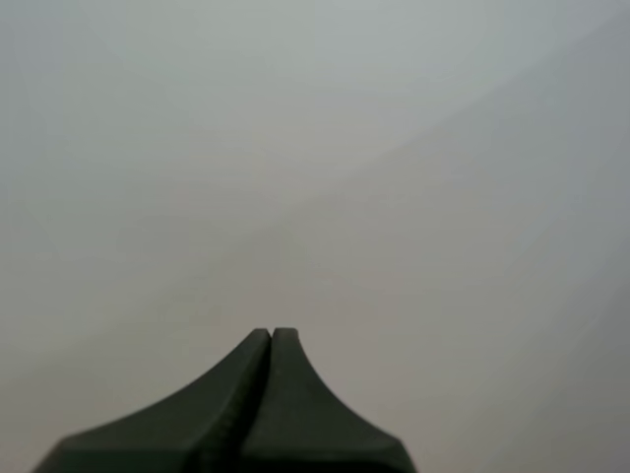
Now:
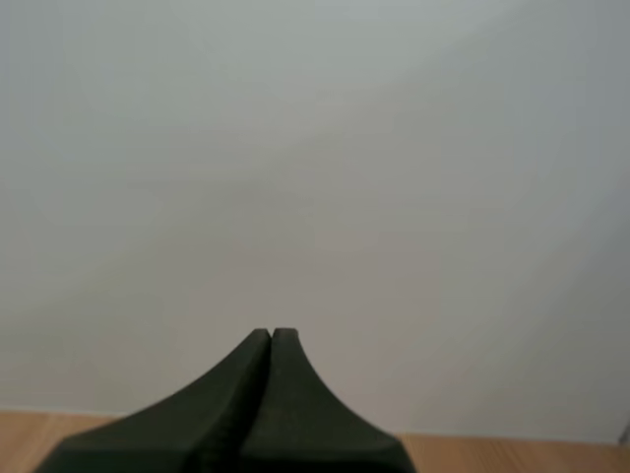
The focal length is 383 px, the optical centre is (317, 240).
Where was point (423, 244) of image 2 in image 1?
[426, 313]
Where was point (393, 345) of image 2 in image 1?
[397, 417]
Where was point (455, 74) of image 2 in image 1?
[452, 147]
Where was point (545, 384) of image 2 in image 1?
[561, 459]
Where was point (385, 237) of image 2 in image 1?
[386, 306]
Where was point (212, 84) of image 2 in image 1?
[213, 157]
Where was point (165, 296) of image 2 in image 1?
[160, 366]
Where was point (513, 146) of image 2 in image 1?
[512, 214]
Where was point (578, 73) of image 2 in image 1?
[572, 145]
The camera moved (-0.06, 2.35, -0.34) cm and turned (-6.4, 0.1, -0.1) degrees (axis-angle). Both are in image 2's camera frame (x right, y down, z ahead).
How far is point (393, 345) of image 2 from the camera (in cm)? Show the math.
Same point in image 1: (397, 417)
Lens distortion: small
With the camera's turn undone = (397, 417) rotated by (6.4, -0.1, 0.1) degrees = (393, 368)
Shift in y = 368 - 345 = 23 px
Pixels from centre = 368 - 240 = 128 px
Depth = (focal length * move down - pixels from centre * move ahead) / shift = (383 * 2.35 - 128 * (-0.34)) / 23 = (900.05 - (-43.52)) / 23 = 943.57 / 23 = 41.0 cm
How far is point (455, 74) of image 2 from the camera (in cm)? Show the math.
Same point in image 1: (452, 147)
Lens distortion: small
With the camera's turn undone = (452, 147) rotated by (6.4, -0.1, 0.1) degrees = (456, 101)
Shift in y = 101 - 74 = 27 px
Pixels from centre = 101 - 240 = -139 px
Depth = (focal length * move down - pixels from centre * move ahead) / shift = (383 * 2.35 - (-139) * (-0.34)) / 27 = (900.05 - 47.26) / 27 = 852.79 / 27 = 31.6 cm
